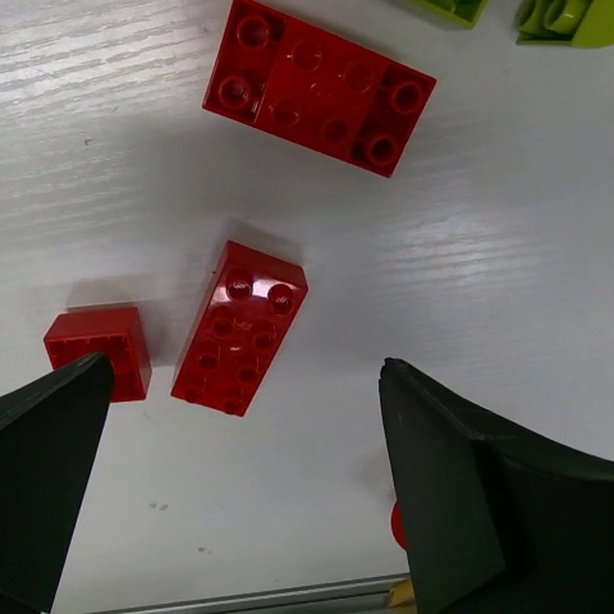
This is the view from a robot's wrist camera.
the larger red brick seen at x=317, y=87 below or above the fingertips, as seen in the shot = above
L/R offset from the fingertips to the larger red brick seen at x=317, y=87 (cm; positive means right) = +2.3
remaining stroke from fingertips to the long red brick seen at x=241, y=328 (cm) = 2.9
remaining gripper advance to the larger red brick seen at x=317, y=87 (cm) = 6.2
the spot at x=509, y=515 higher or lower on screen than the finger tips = lower
